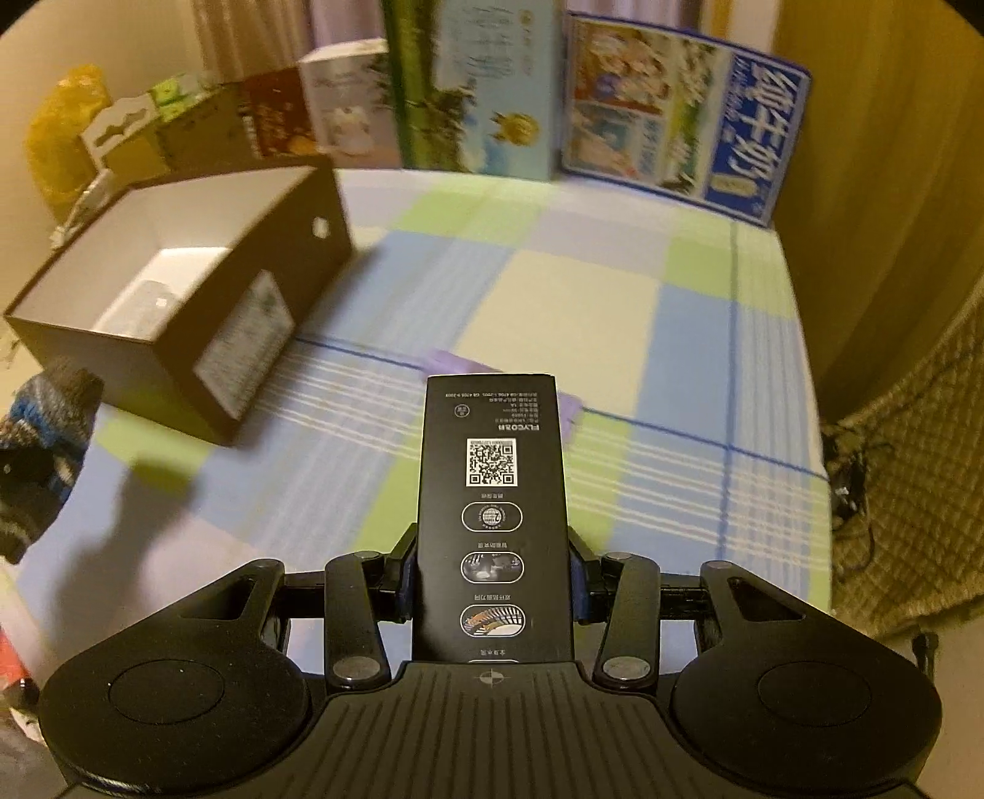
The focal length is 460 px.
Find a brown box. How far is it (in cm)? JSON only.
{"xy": [176, 240], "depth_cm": 47.0}
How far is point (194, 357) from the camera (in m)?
0.26
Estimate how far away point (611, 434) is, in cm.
31.5
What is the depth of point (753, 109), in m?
0.36
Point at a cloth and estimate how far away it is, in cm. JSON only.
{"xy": [657, 309], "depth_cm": 38.6}
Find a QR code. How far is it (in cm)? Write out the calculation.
Location: (490, 464)
Edge pixels: (467, 462), (516, 462)
Span in the image = 516 − 467 = 49 px
Actual span ≈ 1.3 cm
Depth = focal length × actual span / span in the image = 460 × 1.3 / 49 = 12.2 cm
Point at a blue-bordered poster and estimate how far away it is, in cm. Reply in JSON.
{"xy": [692, 117], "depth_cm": 40.6}
